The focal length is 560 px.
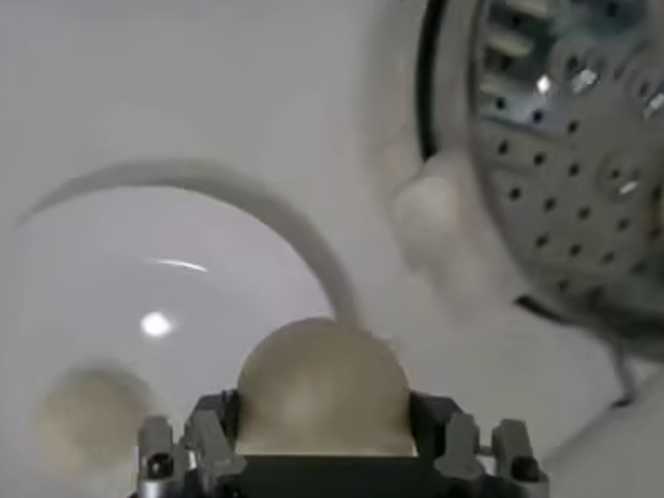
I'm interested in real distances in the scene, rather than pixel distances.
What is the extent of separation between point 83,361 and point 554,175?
368 mm

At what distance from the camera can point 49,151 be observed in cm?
40.7

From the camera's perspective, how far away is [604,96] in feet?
1.129

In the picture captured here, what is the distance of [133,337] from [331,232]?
0.602 ft

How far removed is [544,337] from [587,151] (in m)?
0.237

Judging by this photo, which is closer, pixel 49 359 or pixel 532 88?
pixel 532 88

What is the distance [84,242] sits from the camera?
41.0 cm

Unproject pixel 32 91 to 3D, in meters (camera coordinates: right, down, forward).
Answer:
(-0.220, -0.115, 0.399)

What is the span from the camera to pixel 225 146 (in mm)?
439

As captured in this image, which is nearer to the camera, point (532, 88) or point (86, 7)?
point (532, 88)

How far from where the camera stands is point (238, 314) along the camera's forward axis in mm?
452

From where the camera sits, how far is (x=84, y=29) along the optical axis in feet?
1.321

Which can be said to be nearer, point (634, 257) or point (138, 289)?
point (634, 257)

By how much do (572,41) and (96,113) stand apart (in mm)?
325

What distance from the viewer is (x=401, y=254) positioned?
0.487m

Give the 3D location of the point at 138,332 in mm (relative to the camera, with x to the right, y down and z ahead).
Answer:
(-157, 68, 436)

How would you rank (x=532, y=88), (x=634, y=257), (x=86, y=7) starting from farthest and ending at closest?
(x=86, y=7), (x=634, y=257), (x=532, y=88)

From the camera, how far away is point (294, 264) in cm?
44.0

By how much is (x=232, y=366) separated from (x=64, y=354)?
134 mm

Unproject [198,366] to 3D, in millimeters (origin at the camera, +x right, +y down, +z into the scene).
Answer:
(-111, 98, 452)

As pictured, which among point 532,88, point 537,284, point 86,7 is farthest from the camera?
point 86,7

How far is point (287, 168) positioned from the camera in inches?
17.85

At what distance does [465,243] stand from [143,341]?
0.913 ft
